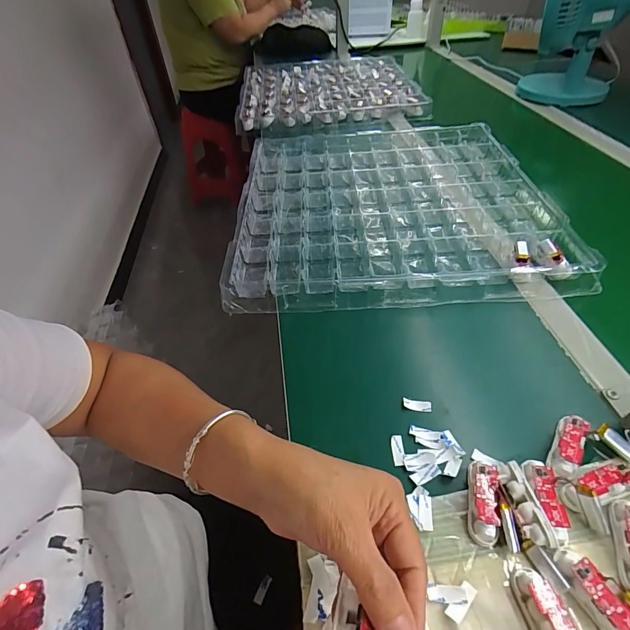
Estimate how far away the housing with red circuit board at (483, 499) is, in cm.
29.0
